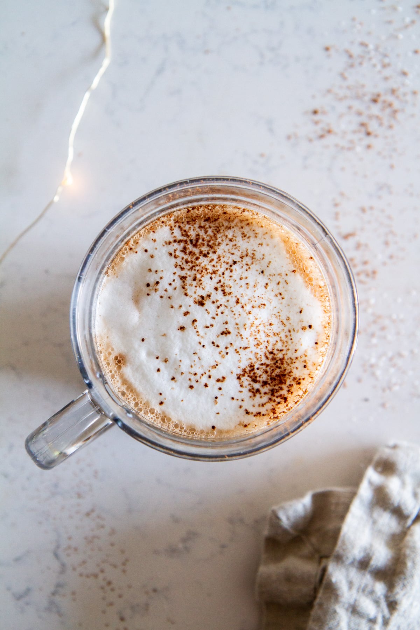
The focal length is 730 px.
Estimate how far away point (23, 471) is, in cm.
27.3
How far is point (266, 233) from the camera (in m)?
0.24
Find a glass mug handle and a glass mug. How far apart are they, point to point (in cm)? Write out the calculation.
Glass mug handle: at (67, 431), depth ≈ 23.0 cm
Glass mug: at (88, 361), depth ≈ 23.9 cm
Difference across the image ≈ 2.2 cm
Depth difference = 23.9 − 23.0 = 0.9 cm
Total distance = √(difference across the image² + depth difference²) = √(2.2² + 0.9²) = 2.4 cm
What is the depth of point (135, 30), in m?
0.27
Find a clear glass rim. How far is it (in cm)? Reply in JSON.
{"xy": [92, 360], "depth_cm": 24.0}
